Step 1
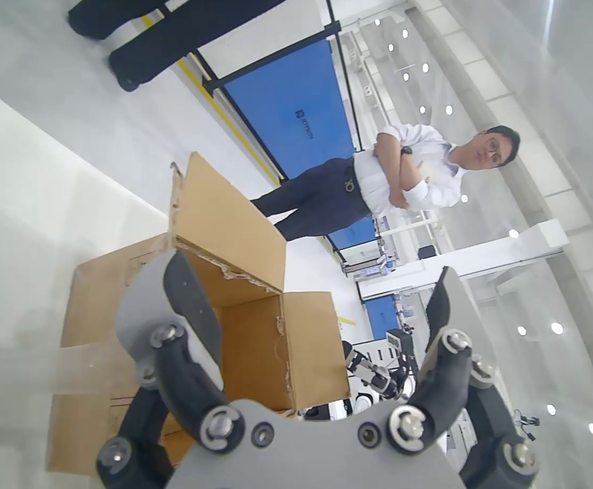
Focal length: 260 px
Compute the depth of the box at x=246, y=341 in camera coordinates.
about 546 millimetres

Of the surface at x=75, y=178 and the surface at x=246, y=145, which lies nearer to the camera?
the surface at x=75, y=178

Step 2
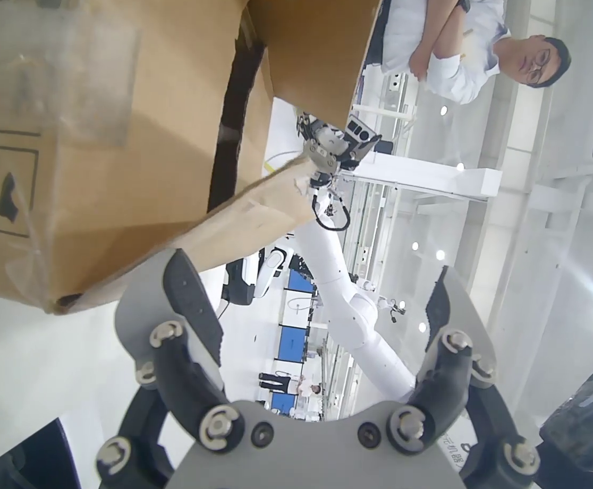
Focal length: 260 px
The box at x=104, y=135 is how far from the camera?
about 112 millimetres

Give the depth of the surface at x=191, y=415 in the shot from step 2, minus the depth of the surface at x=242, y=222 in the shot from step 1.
-367 millimetres

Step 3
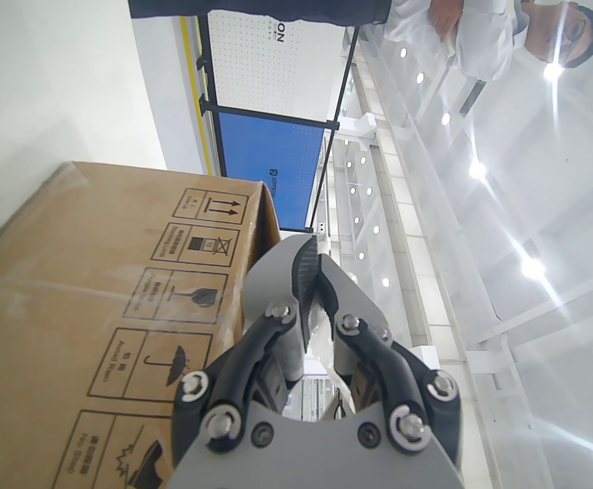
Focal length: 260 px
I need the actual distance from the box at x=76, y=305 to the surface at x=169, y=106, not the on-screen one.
about 1928 millimetres

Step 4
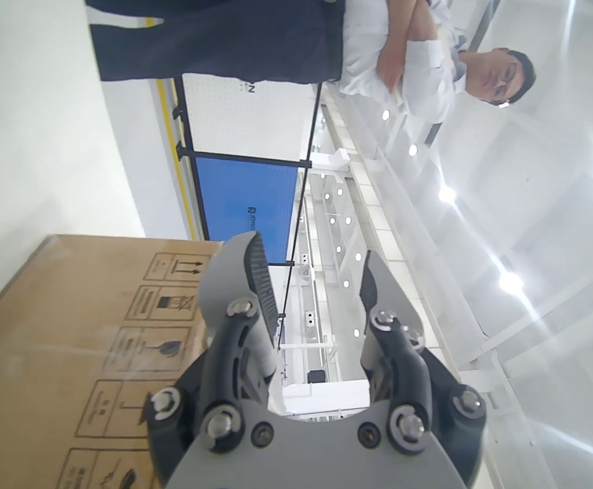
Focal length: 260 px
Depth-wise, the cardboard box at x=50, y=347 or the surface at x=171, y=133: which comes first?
the cardboard box at x=50, y=347

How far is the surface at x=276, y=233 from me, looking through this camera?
about 3002 millimetres

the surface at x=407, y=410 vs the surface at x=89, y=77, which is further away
the surface at x=89, y=77

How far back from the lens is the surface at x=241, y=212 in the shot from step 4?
about 2806 millimetres

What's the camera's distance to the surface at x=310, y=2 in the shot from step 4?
about 653 millimetres

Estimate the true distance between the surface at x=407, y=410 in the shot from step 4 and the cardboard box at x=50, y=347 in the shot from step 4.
about 223 millimetres

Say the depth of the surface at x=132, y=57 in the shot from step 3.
about 288 millimetres

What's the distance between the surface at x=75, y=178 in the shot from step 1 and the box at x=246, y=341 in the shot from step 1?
about 410 millimetres

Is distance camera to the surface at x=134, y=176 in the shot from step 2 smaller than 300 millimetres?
yep

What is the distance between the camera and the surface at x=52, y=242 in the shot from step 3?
about 162 millimetres

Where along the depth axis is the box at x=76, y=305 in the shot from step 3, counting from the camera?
about 137 millimetres

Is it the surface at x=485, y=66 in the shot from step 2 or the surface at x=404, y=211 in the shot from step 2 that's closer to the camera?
the surface at x=485, y=66 in the shot from step 2

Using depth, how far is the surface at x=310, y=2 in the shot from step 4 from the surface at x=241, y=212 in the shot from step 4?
about 2258 millimetres

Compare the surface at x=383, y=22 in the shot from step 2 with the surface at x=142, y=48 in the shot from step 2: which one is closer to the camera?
the surface at x=142, y=48 in the shot from step 2

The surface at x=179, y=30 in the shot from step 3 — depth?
about 1671 millimetres

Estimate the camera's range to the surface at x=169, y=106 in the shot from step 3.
about 1683 millimetres

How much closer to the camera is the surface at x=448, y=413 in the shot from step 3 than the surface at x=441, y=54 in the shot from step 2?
803 millimetres

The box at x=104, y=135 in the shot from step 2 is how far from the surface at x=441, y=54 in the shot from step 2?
about 1150 millimetres

